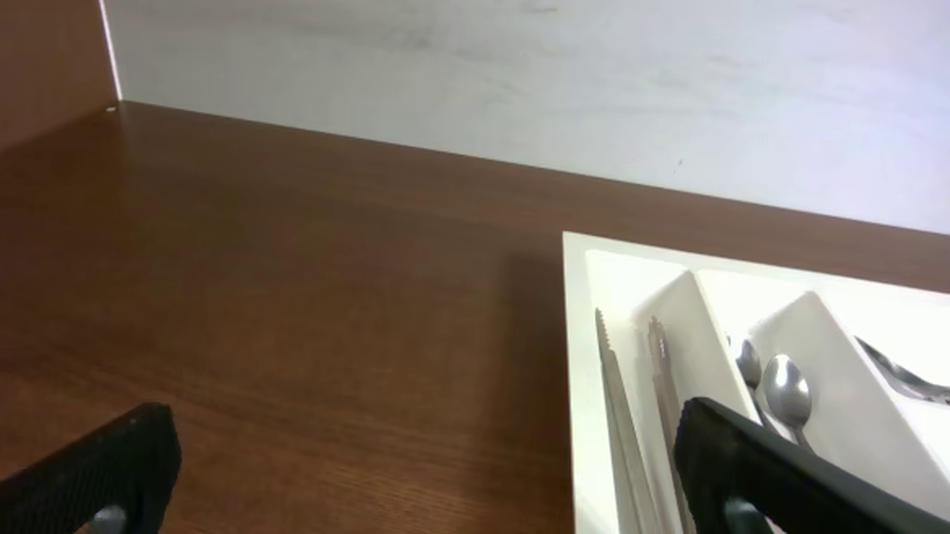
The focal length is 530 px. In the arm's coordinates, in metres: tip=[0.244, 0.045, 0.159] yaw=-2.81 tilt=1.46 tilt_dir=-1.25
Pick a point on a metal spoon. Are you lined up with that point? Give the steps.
Metal spoon: pixel (784, 388)
Spot straight below the gripper: below the image
Offset right in the image ≈ 0.238 m
Offset up in the image ≈ 0.167 m
Image right, in the arm's axes = (cos(yaw), sin(yaw)) = (cos(-2.81), sin(-2.81)) = (-0.946, -0.326)
Image up, in the arm's axes = (-sin(yaw), cos(yaw)) = (0.326, -0.946)
Move = offset right × image right + offset up × image up = 0.238 × (-0.946, -0.326) + 0.167 × (0.326, -0.946) = (-0.171, -0.236) m
New position = tip + move = (0.244, 0.045) + (-0.171, -0.236) = (0.073, -0.191) m
Distance to move = √((-0.171)² + (-0.236)²) = 0.291 m
Lined up (within 0.02 m)? 0.291 ≥ 0.02, so no
